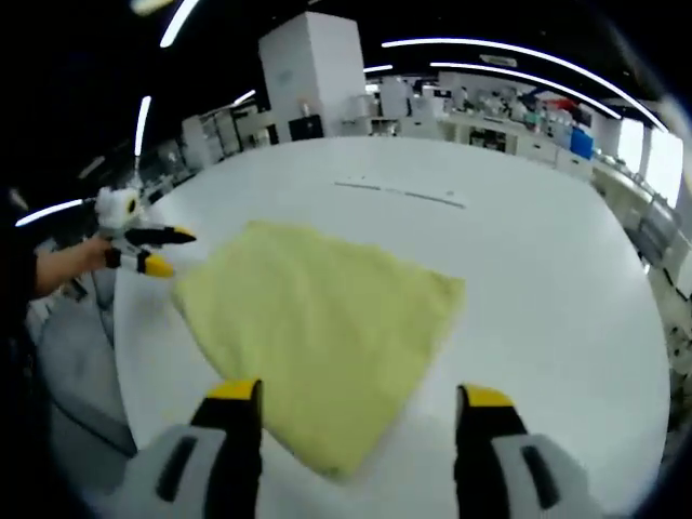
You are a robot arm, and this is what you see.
If I'm looking through this camera, how far away is point (481, 329)?
17.7 cm.
What's the camera's distance to point (496, 363)?
15.0 cm.
What's the depth of point (417, 107) in this frame?
173.6 cm.
which one closer to camera, point (487, 398) or point (295, 208)?
Point (487, 398).
Range to point (371, 130)?
241.7 cm.
